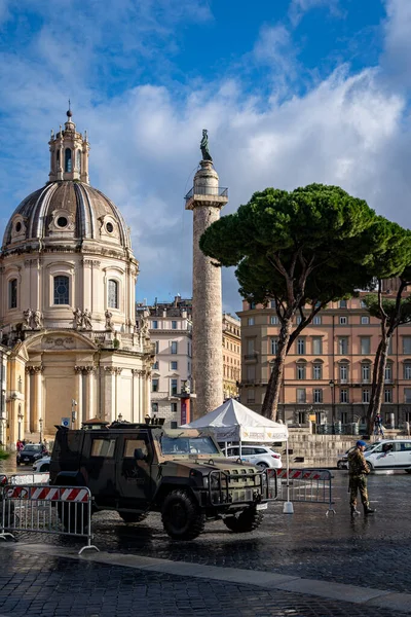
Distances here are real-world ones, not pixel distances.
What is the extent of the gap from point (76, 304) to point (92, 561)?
201ft

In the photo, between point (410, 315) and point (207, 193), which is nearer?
point (207, 193)

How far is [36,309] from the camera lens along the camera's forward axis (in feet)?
239

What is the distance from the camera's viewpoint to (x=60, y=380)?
71.8 metres

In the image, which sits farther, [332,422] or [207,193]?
[332,422]

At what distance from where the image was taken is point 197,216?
49125mm

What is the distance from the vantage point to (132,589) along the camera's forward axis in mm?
10867

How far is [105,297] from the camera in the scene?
75.3 meters

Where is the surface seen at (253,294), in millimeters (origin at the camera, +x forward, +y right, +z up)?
(47000, 2509, 728)

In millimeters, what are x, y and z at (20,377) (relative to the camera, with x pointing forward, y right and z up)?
(67438, -13975, -5226)

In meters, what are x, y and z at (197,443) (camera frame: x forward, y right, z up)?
(17.09, -0.15, -2.58)

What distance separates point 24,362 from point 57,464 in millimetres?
52724

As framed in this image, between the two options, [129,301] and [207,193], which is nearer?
[207,193]

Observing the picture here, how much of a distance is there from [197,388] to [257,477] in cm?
3119

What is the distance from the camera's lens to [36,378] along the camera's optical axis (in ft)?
232

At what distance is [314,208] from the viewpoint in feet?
130

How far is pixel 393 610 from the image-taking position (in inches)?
375

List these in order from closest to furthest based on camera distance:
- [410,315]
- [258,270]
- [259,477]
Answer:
[259,477], [258,270], [410,315]

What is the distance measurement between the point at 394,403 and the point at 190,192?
38.0m

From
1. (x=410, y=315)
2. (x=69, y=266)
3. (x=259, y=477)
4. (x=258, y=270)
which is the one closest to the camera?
(x=259, y=477)

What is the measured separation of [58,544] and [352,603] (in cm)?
660

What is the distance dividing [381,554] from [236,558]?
7.14 feet

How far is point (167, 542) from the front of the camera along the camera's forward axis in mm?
15023
